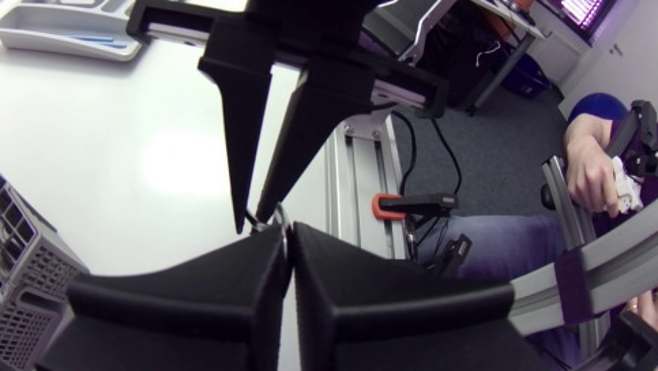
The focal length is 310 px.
Question: Find the depth of pixel (113, 188). In centimeters, please.
Answer: 28.9 centimetres.

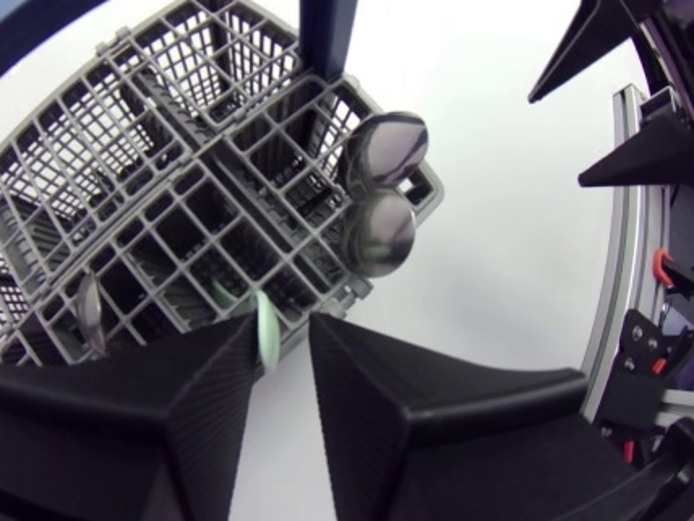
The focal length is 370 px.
Question: Find the depth of the pale stem at (265, 330). In centimeters, please.
Answer: 10.2 centimetres.

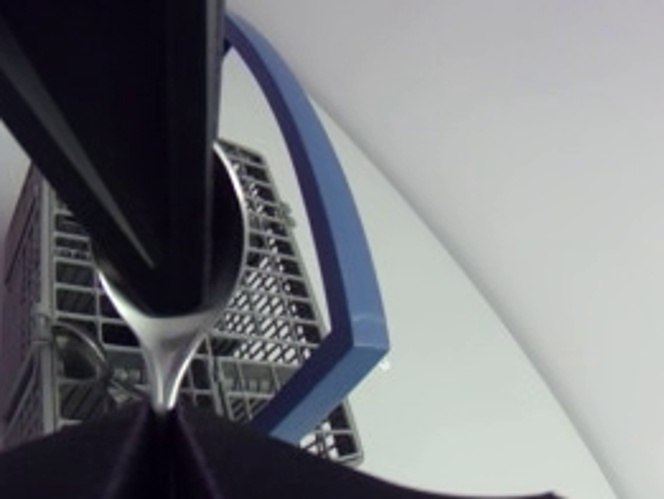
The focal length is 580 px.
Question: Find the depth of the silver utensil at (169, 350). In centimeters, please.
Answer: 10.2 centimetres.

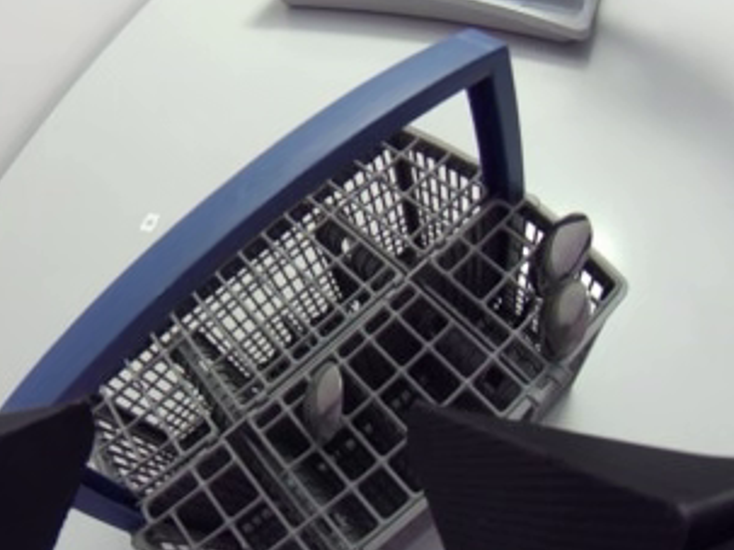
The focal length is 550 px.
Question: Find the depth of pixel (54, 386). In centimeters, please.
Answer: 12.6 centimetres.

